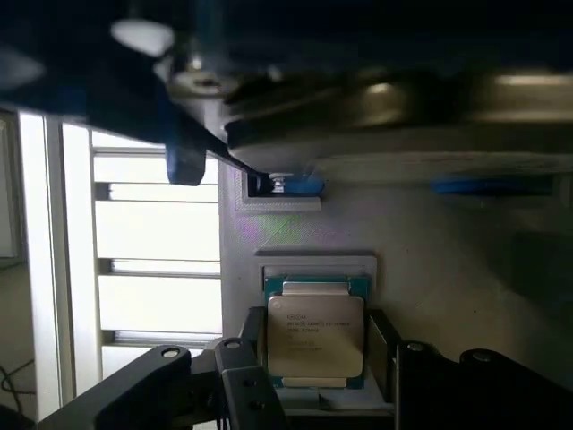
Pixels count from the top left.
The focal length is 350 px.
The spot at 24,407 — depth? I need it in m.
Around 1.109 meters.
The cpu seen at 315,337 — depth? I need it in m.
Around 0.137 meters.
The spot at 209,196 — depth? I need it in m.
Around 0.179 meters.
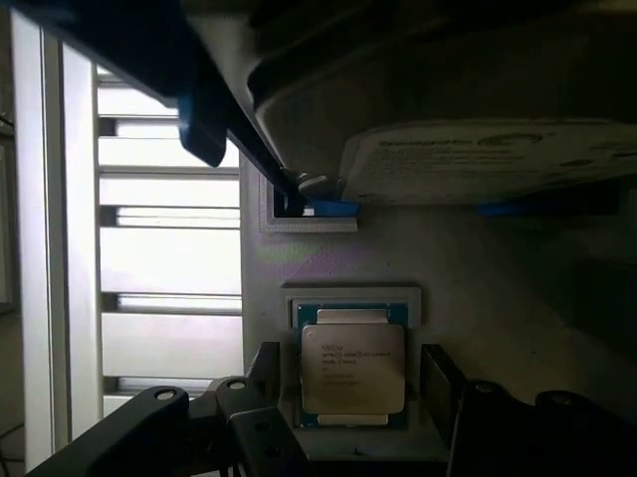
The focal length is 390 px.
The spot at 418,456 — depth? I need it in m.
Around 0.171 meters.
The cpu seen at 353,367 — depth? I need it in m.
Around 0.158 meters.
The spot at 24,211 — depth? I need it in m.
Around 0.175 meters.
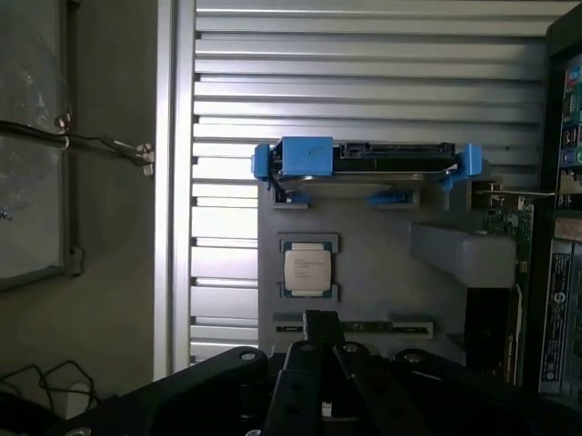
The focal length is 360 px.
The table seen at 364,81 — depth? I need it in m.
Around 0.338 meters.
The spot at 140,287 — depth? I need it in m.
Around 1.191 meters.
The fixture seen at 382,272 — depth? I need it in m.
Around 0.338 meters.
